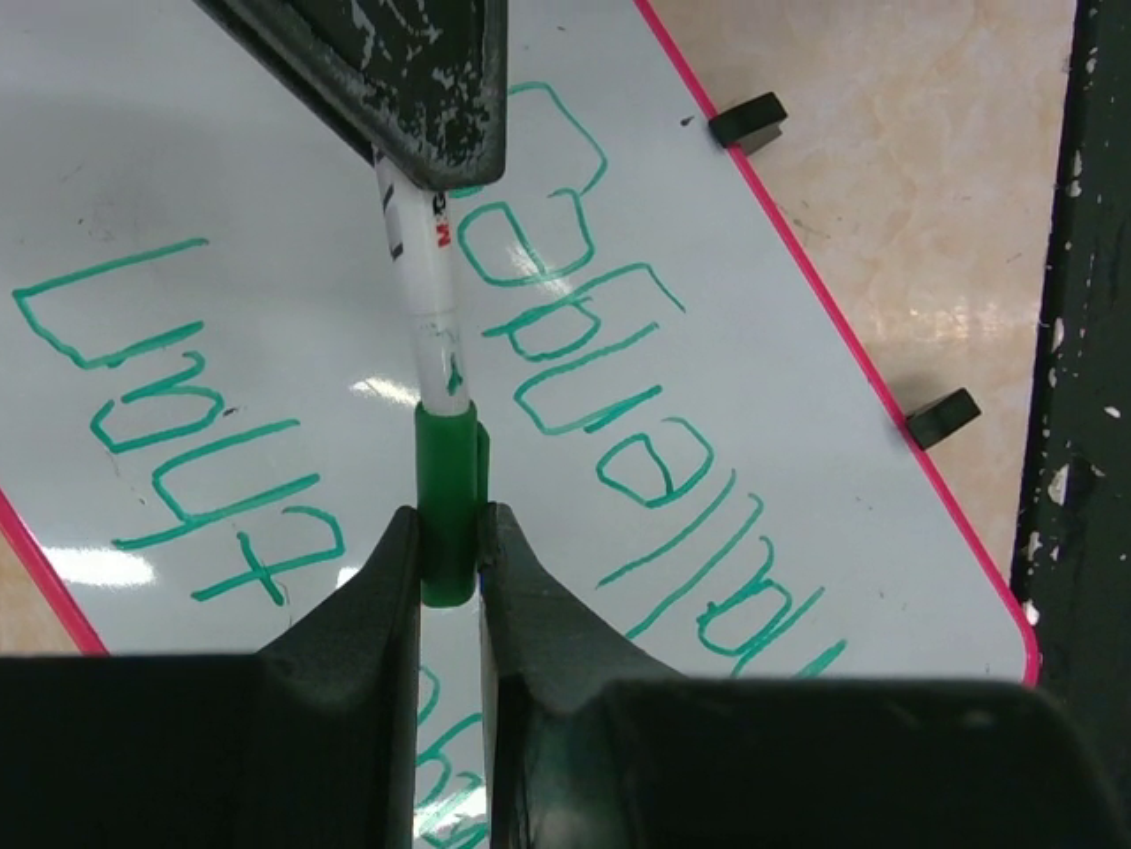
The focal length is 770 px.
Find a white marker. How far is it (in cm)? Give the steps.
Location: (417, 229)
Edge pixels: (410, 183), (450, 414)
Size in pixels = √((450 - 410)² + (414 - 183)²) = 234 px
Real size ≈ 3.8 cm
Depth = focal length × real size / size in pixels = 770 × 3.8 / 234 = 12.5 cm
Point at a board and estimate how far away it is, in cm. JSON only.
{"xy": [85, 211], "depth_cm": 23.2}
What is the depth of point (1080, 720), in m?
0.342
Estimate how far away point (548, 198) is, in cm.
28.2
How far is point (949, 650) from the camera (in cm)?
30.4
